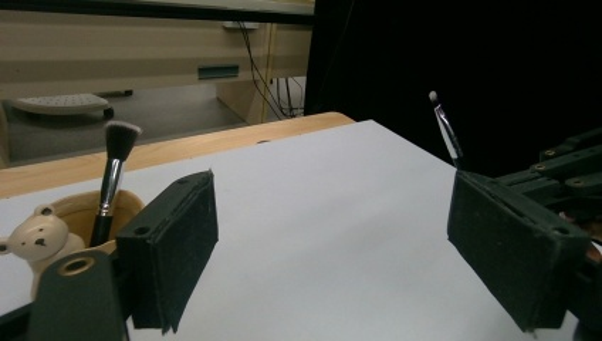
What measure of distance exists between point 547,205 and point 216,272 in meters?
0.263

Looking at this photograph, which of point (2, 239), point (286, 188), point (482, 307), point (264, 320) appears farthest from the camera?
point (286, 188)

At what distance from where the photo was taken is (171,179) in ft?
1.314

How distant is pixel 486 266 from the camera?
0.080 metres

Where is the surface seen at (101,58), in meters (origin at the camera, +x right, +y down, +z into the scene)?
(-0.789, -0.440, 1.205)

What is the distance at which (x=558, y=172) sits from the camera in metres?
0.185

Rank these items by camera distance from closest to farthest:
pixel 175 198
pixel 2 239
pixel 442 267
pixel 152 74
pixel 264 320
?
1. pixel 175 198
2. pixel 2 239
3. pixel 264 320
4. pixel 442 267
5. pixel 152 74

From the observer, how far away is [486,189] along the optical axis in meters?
0.080

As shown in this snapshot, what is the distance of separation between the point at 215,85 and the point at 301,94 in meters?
0.708

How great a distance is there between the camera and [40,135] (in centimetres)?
149.2

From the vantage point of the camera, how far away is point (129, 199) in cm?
25.6

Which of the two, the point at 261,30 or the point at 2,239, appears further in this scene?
the point at 261,30

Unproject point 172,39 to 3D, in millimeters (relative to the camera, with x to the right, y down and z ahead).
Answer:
(-554, -564, 1314)

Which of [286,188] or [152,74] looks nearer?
[286,188]

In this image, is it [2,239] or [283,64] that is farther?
[283,64]

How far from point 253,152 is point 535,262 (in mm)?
442

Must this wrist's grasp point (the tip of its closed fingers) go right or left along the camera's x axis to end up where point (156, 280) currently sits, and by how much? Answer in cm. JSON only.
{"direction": "left", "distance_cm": 4.0}

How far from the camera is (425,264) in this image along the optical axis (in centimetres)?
34.3

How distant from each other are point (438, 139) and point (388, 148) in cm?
85.7

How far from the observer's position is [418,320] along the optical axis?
0.284 meters

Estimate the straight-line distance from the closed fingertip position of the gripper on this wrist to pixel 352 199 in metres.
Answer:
0.319

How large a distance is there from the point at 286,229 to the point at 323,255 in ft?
0.174

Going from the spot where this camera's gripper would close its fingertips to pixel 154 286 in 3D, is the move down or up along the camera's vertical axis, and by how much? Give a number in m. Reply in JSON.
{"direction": "down", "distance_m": 0.017}

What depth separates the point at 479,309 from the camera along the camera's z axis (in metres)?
0.303

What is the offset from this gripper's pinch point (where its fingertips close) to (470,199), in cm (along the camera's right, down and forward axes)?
(3.7, 0.1, -2.9)

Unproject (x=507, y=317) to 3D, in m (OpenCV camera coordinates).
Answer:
(0.202, 0.144, 0.299)

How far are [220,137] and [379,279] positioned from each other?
365mm
